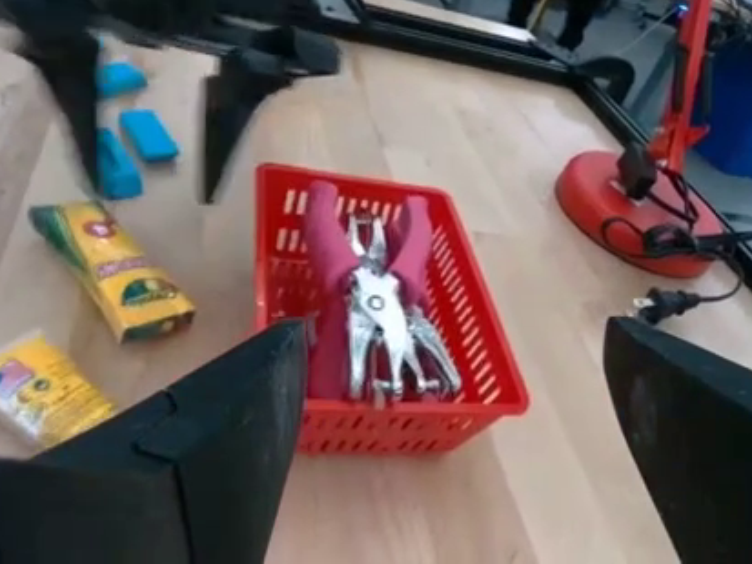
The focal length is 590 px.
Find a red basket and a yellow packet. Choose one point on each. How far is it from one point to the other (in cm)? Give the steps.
Red basket: at (408, 428), depth ≈ 24.3 cm
Yellow packet: at (146, 308), depth ≈ 26.7 cm
Gap across the image ≈ 12.8 cm
Depth gap = 26.7 − 24.3 = 2.4 cm
Straight-line distance = √(gap across the image² + depth gap²) = √(12.8² + 2.4²) = 13.0 cm
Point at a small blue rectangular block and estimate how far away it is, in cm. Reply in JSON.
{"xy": [122, 184], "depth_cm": 34.2}
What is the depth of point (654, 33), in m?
4.092
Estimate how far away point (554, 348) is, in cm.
36.3
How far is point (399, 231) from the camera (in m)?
0.302
